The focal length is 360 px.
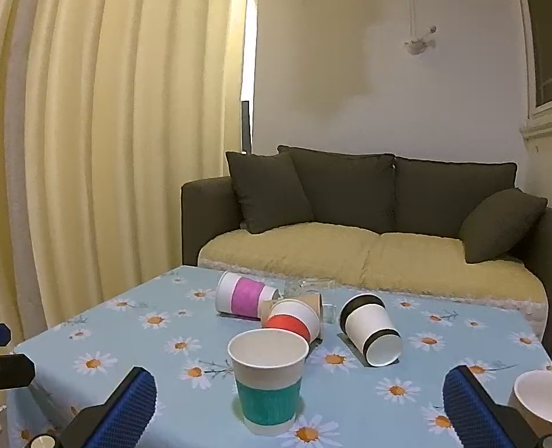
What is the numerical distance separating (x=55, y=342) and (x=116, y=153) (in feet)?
2.751

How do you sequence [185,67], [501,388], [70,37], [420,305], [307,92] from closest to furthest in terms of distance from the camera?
[501,388] → [420,305] → [70,37] → [185,67] → [307,92]

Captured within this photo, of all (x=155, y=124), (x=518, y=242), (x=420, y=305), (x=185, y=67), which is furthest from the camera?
(x=185, y=67)

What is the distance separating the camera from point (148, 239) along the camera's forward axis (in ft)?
4.436

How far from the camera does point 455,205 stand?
1.321 metres

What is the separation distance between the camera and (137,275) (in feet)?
4.262

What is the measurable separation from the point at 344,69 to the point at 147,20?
3.135ft

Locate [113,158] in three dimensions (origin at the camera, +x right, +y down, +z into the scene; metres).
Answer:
(-0.565, -0.243, 1.143)

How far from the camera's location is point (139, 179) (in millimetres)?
1280

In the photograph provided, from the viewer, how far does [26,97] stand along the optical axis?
2.462ft

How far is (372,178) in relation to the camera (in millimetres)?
1487

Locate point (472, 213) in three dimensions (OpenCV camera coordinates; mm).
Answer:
(742, -58, 1204)

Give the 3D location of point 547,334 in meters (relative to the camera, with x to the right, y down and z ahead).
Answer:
(0.813, 0.303, 0.799)

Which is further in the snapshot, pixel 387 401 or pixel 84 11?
pixel 84 11

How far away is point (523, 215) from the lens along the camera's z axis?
3.048 ft

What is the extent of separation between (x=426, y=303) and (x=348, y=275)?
0.387 meters

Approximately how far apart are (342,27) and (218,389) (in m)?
1.753

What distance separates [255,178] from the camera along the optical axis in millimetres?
1351

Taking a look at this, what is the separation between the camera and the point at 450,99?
4.771 feet

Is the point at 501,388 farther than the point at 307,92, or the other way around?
the point at 307,92

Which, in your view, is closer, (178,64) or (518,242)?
(518,242)

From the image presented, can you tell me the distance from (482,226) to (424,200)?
0.356 meters

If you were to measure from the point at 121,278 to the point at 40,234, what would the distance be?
0.389 metres
